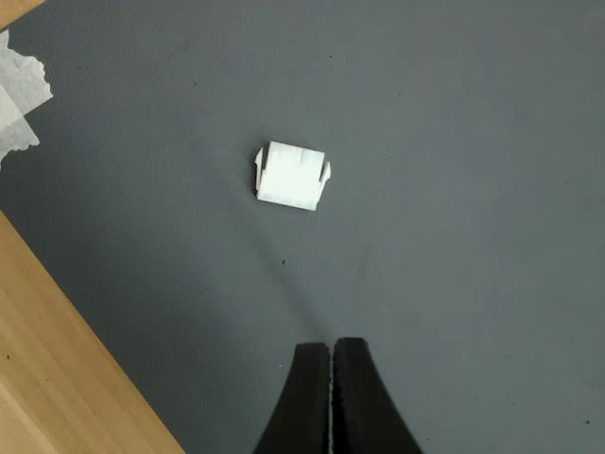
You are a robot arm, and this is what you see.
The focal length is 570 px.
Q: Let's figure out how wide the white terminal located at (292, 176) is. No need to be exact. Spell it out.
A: twenty-nine millimetres
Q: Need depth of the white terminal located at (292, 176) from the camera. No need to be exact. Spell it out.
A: two hundred thirty-three millimetres
